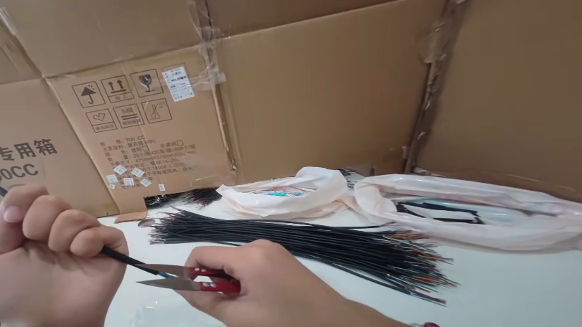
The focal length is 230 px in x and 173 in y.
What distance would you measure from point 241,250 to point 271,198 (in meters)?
0.40

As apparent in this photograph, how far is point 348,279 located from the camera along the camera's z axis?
396 millimetres

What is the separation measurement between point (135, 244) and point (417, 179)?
676mm

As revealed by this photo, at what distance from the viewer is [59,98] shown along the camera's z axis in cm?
41.2

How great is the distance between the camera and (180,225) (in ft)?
1.56

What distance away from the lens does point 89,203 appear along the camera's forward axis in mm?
513

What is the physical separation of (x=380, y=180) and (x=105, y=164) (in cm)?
70.4

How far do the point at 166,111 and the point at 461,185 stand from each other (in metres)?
0.67

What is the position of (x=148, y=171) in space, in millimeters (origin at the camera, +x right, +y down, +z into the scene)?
(-376, 20, 547)

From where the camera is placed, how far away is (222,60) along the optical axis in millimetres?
527

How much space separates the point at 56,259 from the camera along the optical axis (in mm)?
89

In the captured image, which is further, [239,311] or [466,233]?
[466,233]

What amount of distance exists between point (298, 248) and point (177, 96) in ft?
1.66

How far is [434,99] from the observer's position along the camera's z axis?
741 millimetres

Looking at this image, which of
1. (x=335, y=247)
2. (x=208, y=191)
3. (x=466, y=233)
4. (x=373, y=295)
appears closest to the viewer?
(x=373, y=295)

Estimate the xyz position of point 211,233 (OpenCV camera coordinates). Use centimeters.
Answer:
(-16.3, 20.2, 46.2)

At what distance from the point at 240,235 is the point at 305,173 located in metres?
0.32

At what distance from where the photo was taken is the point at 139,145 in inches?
20.24

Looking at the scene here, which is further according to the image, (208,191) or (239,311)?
(208,191)

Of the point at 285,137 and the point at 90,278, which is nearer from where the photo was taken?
the point at 90,278

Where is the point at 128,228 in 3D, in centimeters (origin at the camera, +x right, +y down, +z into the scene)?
(-41.5, 22.5, 48.6)

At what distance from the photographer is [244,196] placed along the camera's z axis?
0.55 m

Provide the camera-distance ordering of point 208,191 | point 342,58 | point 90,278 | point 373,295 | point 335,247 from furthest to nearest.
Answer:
point 208,191
point 342,58
point 335,247
point 373,295
point 90,278
